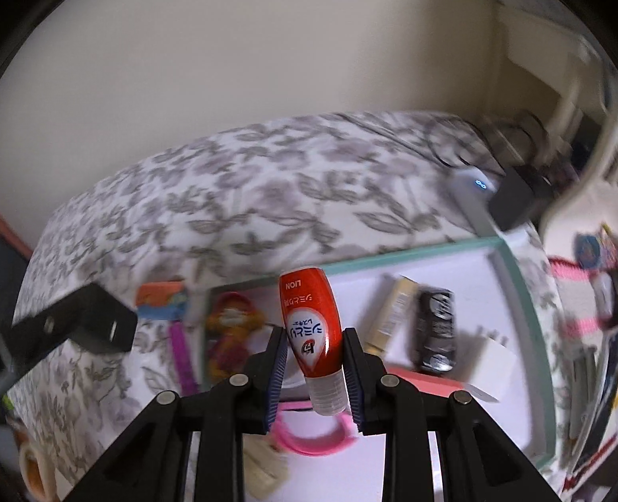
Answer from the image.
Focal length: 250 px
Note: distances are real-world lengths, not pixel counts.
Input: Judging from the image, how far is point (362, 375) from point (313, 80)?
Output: about 44.5 cm
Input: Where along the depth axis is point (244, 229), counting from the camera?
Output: about 27.0 cm
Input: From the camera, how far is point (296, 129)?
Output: about 37.0 cm
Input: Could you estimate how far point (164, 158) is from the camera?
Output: about 41.4 cm
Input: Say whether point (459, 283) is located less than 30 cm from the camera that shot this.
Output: yes
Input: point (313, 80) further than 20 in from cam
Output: no
